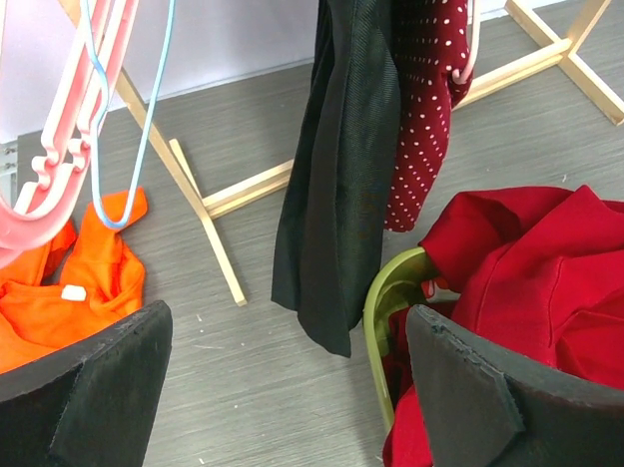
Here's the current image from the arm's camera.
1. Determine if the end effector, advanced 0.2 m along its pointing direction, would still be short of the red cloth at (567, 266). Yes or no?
No
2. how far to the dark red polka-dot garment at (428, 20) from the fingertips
0.223 m
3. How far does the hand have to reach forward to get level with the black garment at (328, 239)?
0.099 m
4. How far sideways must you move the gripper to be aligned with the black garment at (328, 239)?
0.024 m to the right
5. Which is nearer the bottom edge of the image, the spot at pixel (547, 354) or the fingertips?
The spot at pixel (547, 354)
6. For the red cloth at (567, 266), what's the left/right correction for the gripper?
0.193 m to the right
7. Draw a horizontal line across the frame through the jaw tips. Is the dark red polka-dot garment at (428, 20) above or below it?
Above
